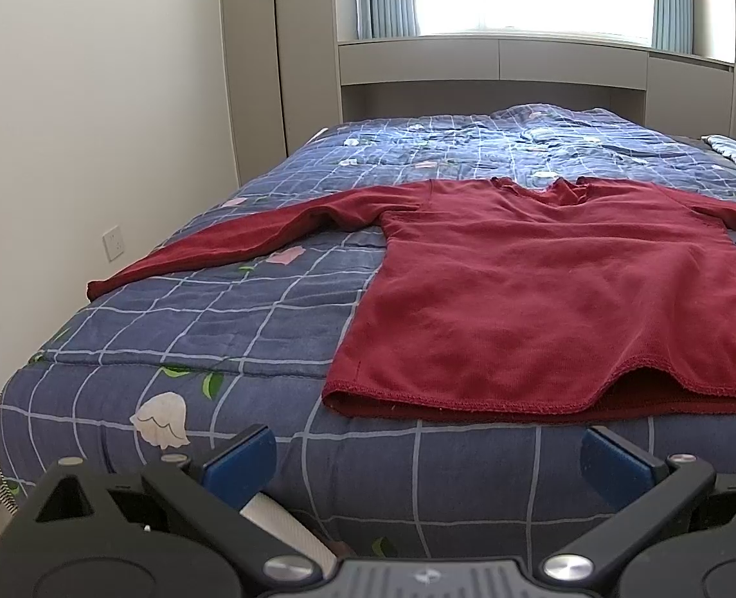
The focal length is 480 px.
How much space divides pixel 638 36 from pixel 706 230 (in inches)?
91.70

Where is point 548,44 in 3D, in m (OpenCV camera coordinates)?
(0.732, -1.097, 1.723)

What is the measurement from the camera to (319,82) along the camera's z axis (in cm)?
197.1

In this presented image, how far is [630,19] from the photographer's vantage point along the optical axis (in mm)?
1993

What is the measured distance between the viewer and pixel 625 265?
37.9cm

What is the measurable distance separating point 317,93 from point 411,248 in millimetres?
1783

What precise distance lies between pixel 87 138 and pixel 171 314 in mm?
1174

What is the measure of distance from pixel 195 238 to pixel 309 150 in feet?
2.124

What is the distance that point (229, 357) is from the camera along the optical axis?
0.340 meters

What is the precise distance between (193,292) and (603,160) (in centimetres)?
76.9

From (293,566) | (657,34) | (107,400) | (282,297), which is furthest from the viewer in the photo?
(657,34)

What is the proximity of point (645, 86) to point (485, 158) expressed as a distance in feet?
4.689

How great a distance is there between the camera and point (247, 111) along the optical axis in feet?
6.809

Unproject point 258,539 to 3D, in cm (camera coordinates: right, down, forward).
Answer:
(-1.9, 3.8, 6.9)

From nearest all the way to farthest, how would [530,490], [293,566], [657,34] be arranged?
[293,566]
[530,490]
[657,34]

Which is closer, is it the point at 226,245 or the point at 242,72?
the point at 226,245

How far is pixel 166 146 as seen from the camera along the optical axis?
5.319 feet

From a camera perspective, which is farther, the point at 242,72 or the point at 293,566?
the point at 242,72

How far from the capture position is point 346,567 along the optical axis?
2.39 inches

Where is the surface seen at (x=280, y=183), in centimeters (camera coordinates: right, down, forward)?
(-15.6, -20.1, 81.5)

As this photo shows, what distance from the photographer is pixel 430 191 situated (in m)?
0.660

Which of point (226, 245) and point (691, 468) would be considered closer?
point (691, 468)

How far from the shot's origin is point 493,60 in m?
1.810
